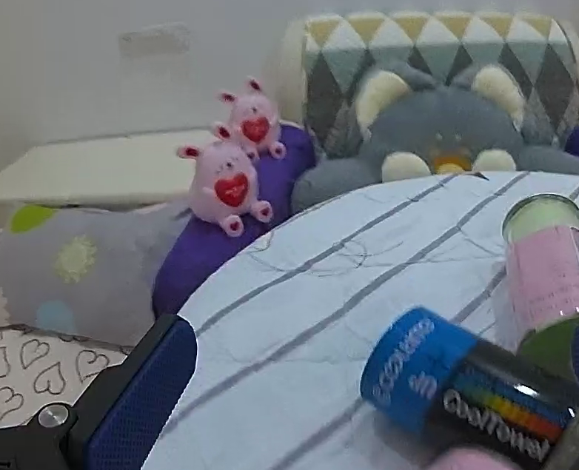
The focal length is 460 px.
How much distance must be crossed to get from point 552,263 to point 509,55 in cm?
84.9

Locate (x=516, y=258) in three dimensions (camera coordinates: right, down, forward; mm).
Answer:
(150, 18, 279)

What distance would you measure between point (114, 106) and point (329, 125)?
789mm

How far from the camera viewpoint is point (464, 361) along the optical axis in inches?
8.00

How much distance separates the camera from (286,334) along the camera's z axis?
31.9cm

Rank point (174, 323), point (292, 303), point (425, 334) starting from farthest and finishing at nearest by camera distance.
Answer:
point (292, 303) → point (425, 334) → point (174, 323)

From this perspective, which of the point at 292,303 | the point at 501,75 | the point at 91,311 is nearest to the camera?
the point at 292,303

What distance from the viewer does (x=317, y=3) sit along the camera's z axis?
3.555ft

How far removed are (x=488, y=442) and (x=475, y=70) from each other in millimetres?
877

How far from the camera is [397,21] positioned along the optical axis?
994 millimetres

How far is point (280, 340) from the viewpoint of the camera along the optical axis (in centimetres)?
31.4

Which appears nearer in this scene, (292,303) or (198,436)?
(198,436)

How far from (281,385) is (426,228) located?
20.0 cm

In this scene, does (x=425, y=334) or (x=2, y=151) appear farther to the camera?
(x=2, y=151)

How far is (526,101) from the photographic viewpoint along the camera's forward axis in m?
0.886

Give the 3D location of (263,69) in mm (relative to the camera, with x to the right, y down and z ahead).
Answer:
(-84, -456, 1222)

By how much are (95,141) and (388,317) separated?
1.414 metres

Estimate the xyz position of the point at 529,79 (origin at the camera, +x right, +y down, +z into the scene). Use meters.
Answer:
(0.539, -0.351, 0.890)

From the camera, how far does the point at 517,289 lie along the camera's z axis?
0.261 m

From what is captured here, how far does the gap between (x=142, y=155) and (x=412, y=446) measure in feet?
3.977

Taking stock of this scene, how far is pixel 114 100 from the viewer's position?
4.515ft

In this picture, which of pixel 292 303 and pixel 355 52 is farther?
pixel 355 52

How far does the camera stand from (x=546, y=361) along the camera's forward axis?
22.1 centimetres
